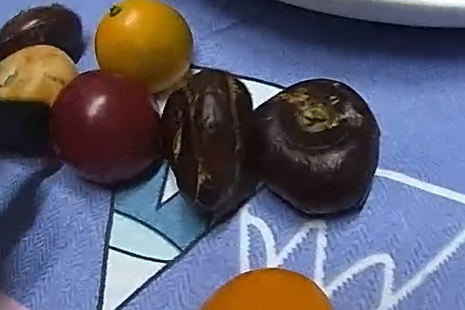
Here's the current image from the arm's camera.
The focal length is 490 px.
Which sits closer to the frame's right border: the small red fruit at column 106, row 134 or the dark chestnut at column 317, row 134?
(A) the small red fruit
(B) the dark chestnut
B
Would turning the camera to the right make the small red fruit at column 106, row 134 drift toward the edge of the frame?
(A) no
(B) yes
B
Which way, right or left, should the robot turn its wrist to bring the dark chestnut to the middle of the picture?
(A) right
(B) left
A
